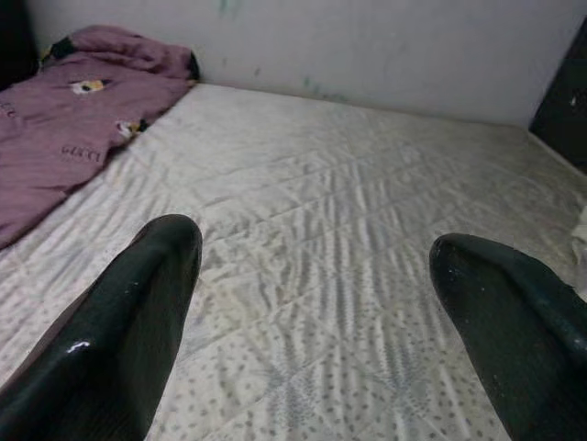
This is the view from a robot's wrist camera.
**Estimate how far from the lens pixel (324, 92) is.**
Approximately 129.0 cm.

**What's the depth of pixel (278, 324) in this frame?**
Estimated at 50.3 cm.

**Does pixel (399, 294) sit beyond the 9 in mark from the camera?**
Yes

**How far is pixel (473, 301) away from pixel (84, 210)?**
Estimated: 70.4 cm.

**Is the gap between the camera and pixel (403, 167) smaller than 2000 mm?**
Yes

